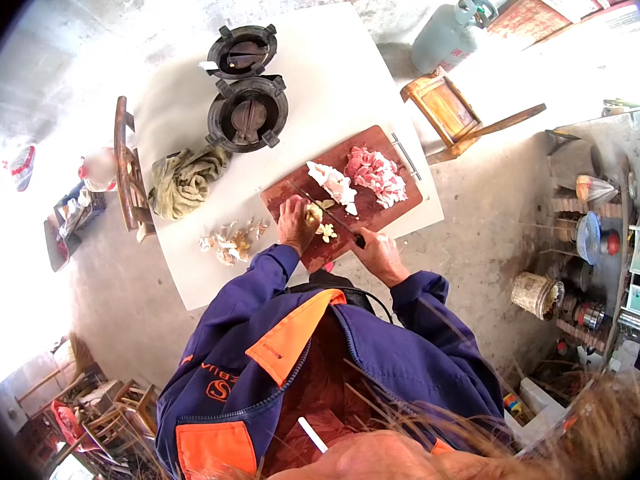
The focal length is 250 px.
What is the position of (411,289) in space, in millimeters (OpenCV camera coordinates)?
(161, 89, 412)

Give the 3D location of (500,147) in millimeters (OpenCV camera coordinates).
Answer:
(1257, -641, 1290)

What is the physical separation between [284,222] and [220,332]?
0.300m

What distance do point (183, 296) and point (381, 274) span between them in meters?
0.555

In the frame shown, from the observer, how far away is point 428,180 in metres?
0.624

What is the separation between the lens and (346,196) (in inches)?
22.84

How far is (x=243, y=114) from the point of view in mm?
539

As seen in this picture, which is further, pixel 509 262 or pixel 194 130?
pixel 509 262

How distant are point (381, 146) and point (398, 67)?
107.1 cm

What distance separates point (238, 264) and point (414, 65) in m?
1.518

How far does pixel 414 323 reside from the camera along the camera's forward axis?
401mm

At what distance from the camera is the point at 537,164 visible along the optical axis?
1310 millimetres

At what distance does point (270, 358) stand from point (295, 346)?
1.01 inches

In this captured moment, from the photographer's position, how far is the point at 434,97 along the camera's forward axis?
919 millimetres

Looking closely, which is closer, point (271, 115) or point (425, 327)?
point (425, 327)

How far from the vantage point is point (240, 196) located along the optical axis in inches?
23.97

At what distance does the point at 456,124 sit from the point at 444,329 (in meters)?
0.993

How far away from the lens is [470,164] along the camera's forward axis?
4.283ft

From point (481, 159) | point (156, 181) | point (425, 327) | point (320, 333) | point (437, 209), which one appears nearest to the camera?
point (320, 333)

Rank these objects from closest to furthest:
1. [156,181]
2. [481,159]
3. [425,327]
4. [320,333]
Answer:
[320,333] → [425,327] → [156,181] → [481,159]

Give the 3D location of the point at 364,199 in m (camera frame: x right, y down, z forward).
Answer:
(0.111, -0.101, 0.600)

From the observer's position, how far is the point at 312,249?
61.2cm
